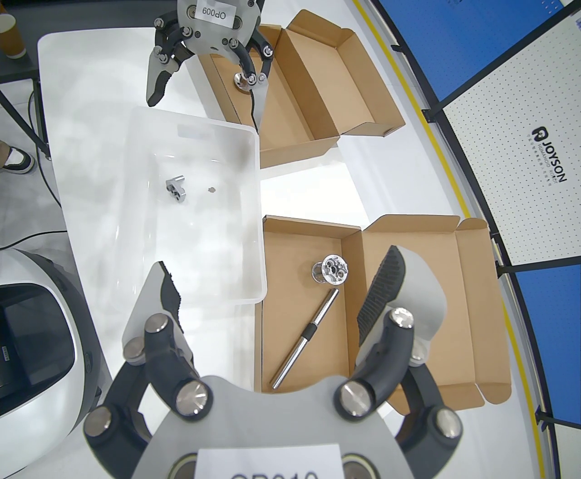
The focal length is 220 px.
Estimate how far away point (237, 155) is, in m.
0.435
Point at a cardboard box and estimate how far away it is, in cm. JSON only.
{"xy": [469, 353], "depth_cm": 39.2}
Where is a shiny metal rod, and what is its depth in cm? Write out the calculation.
Location: (311, 328)
Opposite edges: (272, 387), (337, 288)
Size in pixels = √((337 - 272)² + (387 - 288)²) = 118 px
Physical size ≈ 21.6 cm
Depth = focal length · physical size / size in pixels = 220 · 21.6 / 118 = 40.3 cm
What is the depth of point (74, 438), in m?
0.687
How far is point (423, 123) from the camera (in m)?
1.767
